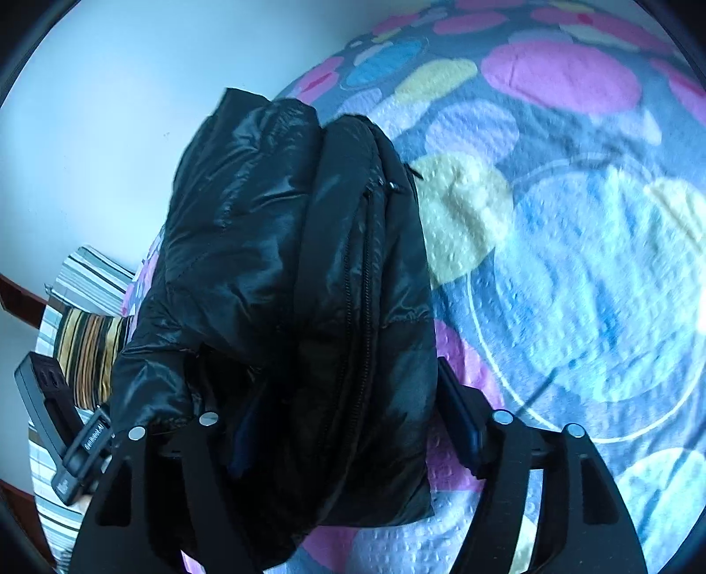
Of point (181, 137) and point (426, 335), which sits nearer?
point (426, 335)

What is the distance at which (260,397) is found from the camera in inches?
3.43

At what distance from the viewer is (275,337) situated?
10.7 centimetres

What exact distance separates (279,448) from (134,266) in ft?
4.67

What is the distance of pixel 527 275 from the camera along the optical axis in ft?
0.34

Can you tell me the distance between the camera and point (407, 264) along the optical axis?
4.17 inches

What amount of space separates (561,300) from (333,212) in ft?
0.34

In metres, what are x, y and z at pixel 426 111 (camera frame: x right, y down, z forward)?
(0.062, -0.163, 0.195)

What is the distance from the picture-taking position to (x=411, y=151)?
188 millimetres

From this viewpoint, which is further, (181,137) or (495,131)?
(181,137)

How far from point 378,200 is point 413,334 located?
0.06 m

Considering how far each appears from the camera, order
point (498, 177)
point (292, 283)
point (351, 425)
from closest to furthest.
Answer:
point (351, 425) → point (292, 283) → point (498, 177)

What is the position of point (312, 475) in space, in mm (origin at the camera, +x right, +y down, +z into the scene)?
(-17, 68, 85)

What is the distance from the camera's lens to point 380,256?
0.337 feet

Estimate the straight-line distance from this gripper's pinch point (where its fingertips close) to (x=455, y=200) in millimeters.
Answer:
112

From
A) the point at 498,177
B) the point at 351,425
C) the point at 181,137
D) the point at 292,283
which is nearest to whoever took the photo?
the point at 351,425

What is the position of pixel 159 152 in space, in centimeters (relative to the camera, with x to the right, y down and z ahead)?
(-63.9, -46.5, 60.7)

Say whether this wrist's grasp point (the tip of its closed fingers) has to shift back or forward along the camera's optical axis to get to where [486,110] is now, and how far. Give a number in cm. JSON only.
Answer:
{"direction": "forward", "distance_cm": 2.7}

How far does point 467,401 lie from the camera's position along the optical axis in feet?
0.27

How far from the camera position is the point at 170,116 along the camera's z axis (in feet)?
1.71

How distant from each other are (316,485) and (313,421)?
0.03 m

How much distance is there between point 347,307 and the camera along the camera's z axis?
97 millimetres

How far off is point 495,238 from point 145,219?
3.867 ft

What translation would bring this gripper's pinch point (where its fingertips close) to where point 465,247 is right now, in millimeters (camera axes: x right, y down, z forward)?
(55, -62, 3)

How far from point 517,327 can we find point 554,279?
0.092 ft

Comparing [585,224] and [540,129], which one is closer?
[585,224]

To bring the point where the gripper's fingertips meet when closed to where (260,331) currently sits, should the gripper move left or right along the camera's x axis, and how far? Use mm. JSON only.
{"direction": "left", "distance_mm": 41}
